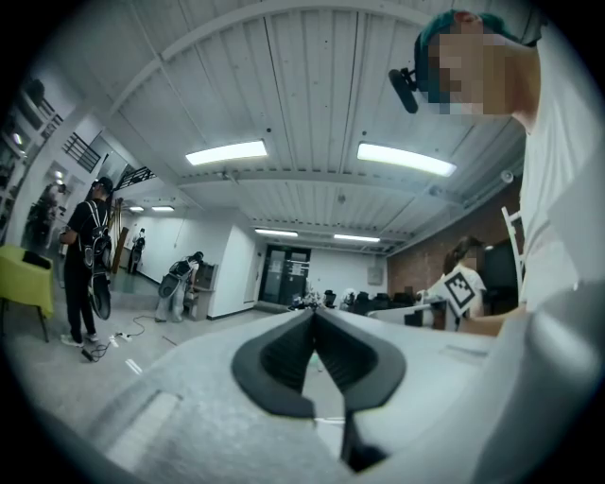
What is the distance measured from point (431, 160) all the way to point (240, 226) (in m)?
4.43

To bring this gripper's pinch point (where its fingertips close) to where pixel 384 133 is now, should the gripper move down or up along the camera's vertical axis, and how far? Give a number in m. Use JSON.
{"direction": "up", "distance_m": 1.446}

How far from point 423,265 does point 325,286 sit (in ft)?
10.54

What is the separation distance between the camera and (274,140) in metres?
1.79

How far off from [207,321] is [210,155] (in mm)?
3368

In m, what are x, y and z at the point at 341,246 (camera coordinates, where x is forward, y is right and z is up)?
(5.256, 1.260, -0.198)

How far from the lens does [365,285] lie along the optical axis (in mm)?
4998

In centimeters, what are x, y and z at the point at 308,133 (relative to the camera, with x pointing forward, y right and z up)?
(165.4, 0.6, 144.6)

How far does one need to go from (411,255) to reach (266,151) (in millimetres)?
4755

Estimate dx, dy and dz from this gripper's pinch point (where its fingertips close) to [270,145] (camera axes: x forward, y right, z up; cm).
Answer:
(175.2, -56.6, 149.0)

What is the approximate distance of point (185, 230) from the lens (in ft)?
11.85

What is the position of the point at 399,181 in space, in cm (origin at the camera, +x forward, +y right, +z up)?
(216.5, 161.2, 106.3)

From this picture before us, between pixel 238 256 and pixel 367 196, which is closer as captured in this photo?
pixel 367 196

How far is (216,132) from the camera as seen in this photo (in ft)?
5.27

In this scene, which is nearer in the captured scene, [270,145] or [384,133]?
[384,133]

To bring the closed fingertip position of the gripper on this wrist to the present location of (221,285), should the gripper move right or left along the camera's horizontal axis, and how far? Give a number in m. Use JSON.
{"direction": "left", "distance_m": 2.218}

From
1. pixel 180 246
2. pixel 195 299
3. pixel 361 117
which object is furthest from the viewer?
pixel 180 246

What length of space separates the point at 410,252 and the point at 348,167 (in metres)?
3.59

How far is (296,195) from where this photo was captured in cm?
305.7

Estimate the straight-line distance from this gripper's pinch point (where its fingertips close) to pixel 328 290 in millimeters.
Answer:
5049

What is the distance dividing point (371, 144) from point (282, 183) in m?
1.88

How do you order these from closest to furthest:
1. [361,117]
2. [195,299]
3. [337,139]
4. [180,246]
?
[361,117], [337,139], [195,299], [180,246]

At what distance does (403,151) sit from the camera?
124.1 cm

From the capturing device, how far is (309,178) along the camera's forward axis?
225.5 cm

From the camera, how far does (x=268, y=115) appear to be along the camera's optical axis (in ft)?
4.66

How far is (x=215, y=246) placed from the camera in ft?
11.27

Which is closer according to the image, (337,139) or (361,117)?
(361,117)
